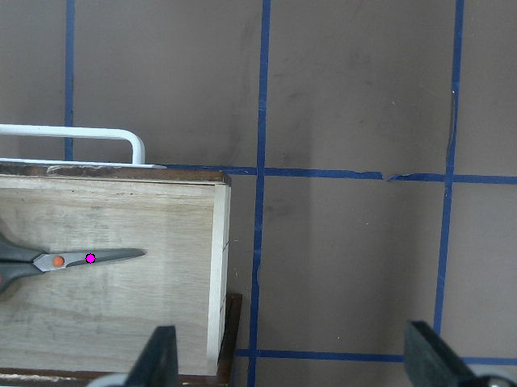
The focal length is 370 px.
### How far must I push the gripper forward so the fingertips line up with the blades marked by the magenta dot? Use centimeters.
Depth-wise, along the approach, the blades marked by the magenta dot lies in front of the fingers by 18.6 cm.

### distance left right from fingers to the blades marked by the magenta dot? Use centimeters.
The side offset from the fingertips to the blades marked by the magenta dot works out to 17.0 cm to the left.

